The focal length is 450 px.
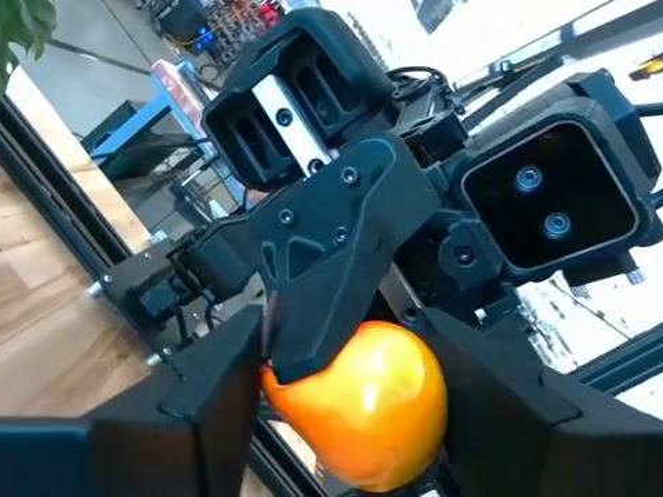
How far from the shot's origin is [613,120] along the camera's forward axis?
0.17 meters

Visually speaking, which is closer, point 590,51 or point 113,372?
point 113,372

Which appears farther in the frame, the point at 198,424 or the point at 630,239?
the point at 630,239

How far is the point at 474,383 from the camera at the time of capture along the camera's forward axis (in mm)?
77

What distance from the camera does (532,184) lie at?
156mm

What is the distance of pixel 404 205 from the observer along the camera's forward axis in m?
0.14

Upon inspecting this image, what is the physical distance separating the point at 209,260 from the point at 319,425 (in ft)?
1.39

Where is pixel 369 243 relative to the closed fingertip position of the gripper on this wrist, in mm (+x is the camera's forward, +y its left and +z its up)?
(11, -8, 21)

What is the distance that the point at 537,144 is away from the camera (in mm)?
152

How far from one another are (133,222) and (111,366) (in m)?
0.27

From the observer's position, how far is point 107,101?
2995 millimetres

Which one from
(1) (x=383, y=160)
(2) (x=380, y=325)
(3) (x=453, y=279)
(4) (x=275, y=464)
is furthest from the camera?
(4) (x=275, y=464)

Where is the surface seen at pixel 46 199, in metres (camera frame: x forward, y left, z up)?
(0.491, 0.331, 0.057)

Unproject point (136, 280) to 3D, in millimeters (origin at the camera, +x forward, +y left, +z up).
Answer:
(519, 235, -39)

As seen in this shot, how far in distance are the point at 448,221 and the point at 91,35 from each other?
4.28 metres

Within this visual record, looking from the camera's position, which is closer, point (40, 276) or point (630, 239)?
point (630, 239)

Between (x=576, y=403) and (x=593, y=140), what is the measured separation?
0.11 meters

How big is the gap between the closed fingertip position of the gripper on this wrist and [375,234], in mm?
30

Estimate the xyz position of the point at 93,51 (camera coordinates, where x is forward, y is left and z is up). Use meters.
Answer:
(3.320, 1.851, 1.531)

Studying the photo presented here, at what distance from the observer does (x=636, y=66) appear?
288.7 centimetres

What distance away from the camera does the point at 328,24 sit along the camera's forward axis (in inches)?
5.54

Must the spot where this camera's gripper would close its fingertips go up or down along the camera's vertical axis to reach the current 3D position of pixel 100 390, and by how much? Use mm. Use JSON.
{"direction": "down", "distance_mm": 118}

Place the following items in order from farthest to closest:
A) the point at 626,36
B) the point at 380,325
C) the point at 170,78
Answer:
the point at 626,36, the point at 170,78, the point at 380,325

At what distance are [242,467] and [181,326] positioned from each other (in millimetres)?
487

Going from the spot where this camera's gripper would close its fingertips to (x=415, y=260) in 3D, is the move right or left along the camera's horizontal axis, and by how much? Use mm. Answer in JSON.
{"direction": "right", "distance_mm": 28}

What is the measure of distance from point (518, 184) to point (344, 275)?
3.32 inches

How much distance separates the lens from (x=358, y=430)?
83mm
